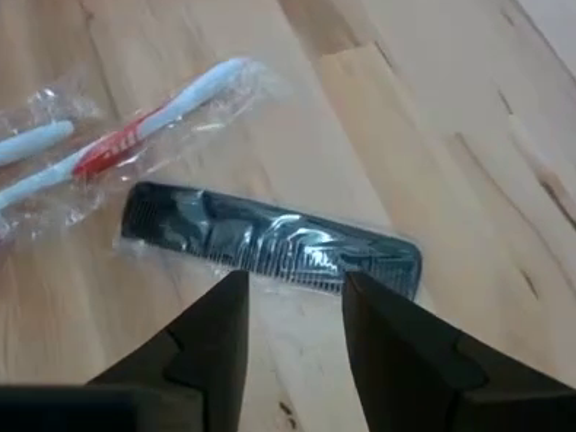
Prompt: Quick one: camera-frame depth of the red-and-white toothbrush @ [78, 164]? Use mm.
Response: 201 mm

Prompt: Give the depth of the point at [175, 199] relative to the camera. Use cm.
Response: 20.3 cm

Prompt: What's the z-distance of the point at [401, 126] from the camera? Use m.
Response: 0.234 m

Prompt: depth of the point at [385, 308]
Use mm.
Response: 86 mm

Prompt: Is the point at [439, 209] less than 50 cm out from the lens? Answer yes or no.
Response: yes

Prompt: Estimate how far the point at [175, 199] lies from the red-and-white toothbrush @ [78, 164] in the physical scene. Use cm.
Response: 4.6 cm

